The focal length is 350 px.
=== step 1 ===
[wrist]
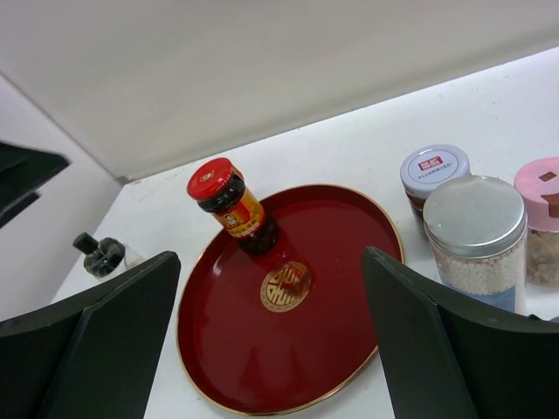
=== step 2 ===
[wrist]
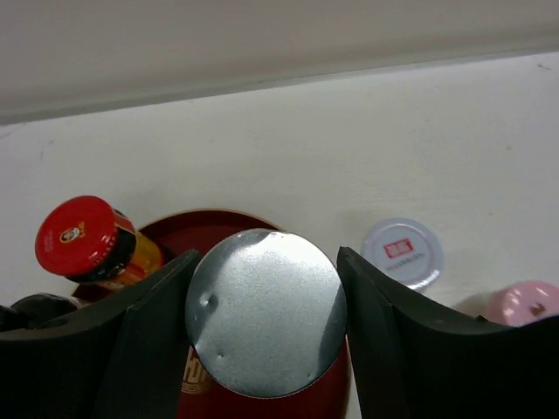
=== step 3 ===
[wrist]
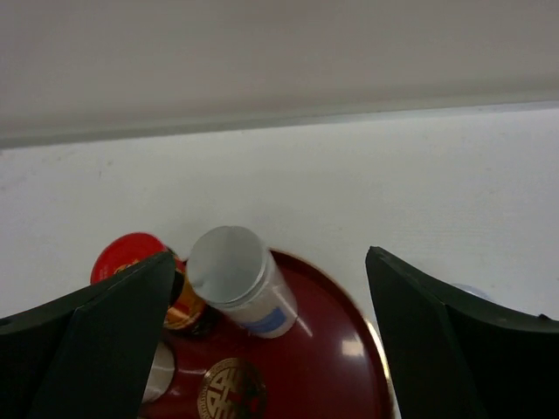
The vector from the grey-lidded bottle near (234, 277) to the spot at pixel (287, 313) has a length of 10.3 cm.
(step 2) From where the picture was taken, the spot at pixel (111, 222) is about 26.1 cm away.
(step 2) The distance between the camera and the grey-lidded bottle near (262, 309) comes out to 12.0 cm.
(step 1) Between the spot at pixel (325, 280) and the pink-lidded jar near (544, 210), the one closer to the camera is the pink-lidded jar near (544, 210).
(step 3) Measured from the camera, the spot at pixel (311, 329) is 34.9 cm away.
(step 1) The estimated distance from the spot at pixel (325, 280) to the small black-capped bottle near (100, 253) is 31.9 cm.
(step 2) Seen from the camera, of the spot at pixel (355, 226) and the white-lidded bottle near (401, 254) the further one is the spot at pixel (355, 226).
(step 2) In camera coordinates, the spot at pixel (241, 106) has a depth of 47.8 cm.
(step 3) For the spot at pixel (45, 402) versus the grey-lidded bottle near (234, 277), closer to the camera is the spot at pixel (45, 402).
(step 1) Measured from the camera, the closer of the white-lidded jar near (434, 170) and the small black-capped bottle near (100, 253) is the white-lidded jar.
